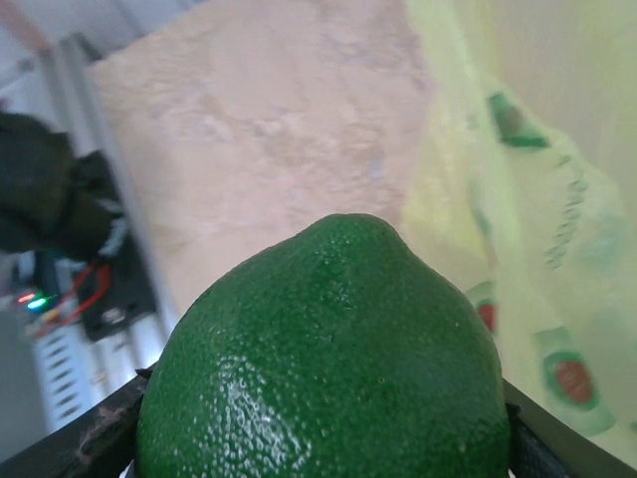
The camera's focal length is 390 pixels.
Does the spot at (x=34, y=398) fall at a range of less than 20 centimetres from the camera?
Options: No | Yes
No
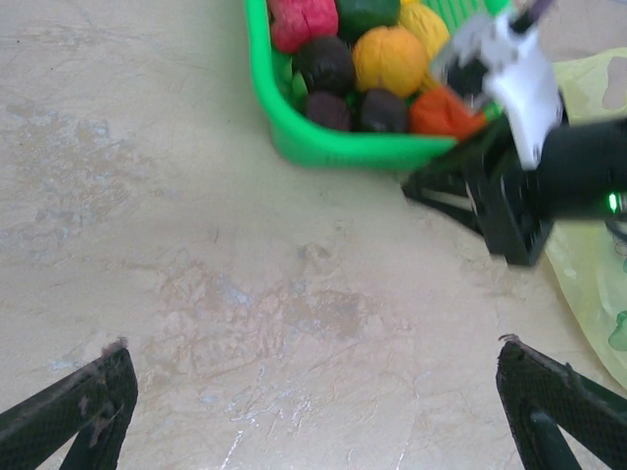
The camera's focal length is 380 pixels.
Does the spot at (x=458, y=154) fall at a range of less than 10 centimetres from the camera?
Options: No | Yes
No
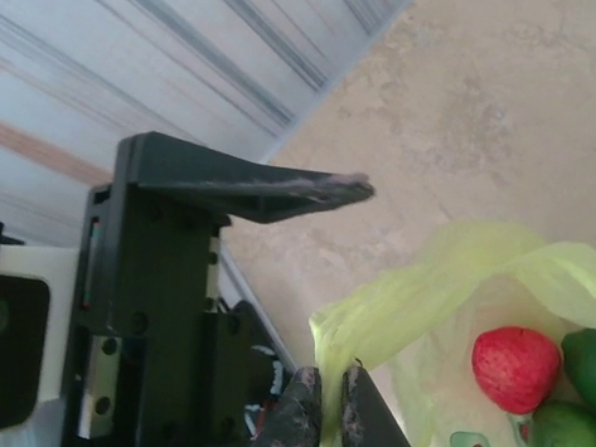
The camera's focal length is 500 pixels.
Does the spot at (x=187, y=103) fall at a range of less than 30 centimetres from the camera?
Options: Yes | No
No
